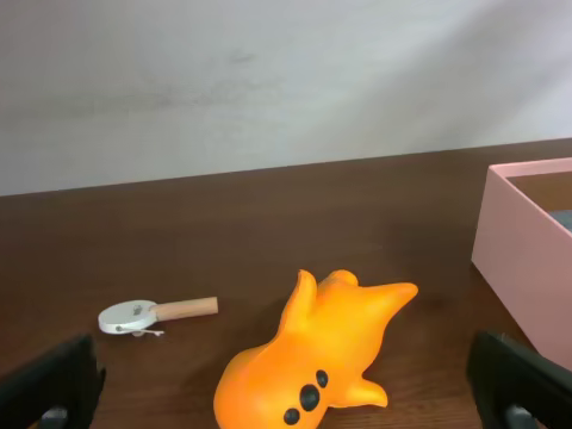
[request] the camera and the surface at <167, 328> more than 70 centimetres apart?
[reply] no
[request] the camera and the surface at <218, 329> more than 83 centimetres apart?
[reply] no
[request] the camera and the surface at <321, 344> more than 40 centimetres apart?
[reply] no
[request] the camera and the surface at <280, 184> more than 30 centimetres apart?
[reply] yes
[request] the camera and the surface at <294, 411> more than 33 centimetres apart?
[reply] no
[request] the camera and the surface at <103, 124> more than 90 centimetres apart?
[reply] no
